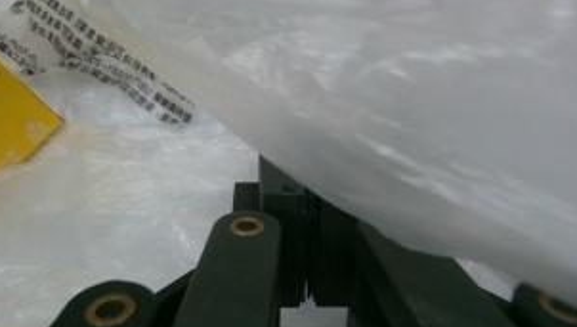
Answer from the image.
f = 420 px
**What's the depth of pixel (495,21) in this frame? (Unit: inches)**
4.6 inches.

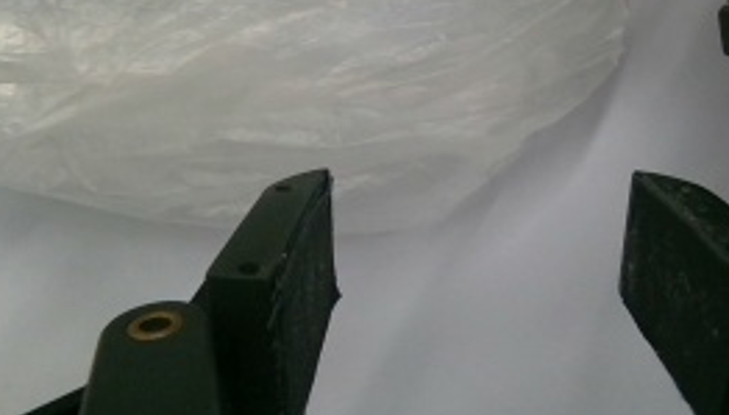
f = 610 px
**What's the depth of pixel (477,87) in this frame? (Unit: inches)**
6.7 inches.

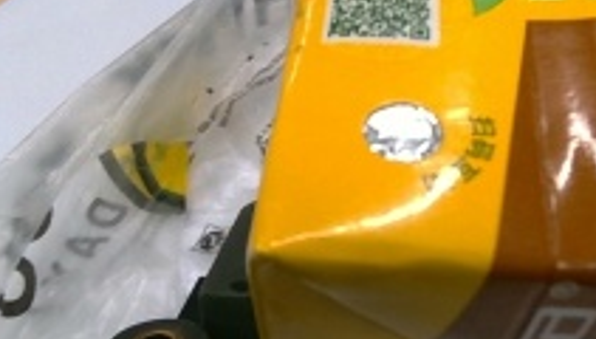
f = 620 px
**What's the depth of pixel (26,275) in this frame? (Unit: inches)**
9.1 inches.

